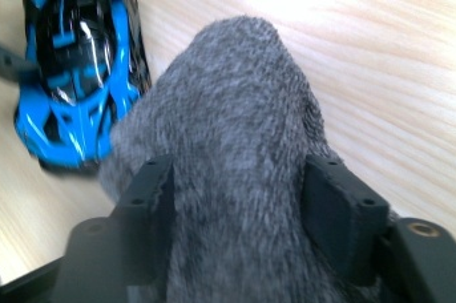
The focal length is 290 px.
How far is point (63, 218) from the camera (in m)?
0.145
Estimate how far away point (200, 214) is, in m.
0.088
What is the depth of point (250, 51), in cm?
10.3
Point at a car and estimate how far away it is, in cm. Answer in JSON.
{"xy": [85, 52], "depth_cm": 15.1}
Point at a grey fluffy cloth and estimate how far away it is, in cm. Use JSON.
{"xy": [226, 114], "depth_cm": 9.5}
